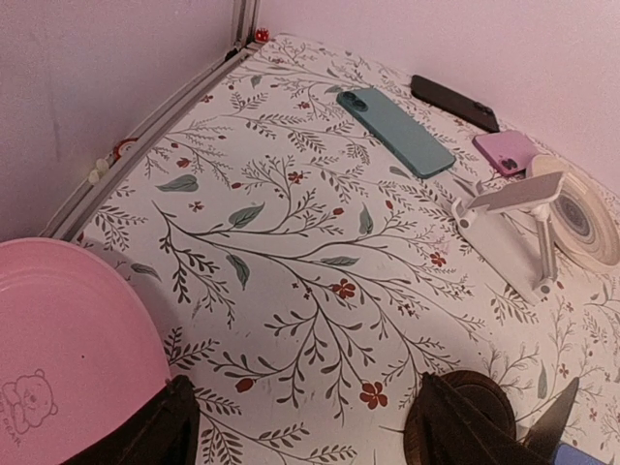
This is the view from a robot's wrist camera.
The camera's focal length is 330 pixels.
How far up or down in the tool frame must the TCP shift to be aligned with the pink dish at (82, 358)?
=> 5.0 cm down
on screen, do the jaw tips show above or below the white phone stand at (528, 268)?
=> below
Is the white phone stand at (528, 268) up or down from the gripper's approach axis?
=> down
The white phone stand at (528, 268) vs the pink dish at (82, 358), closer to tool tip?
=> the pink dish
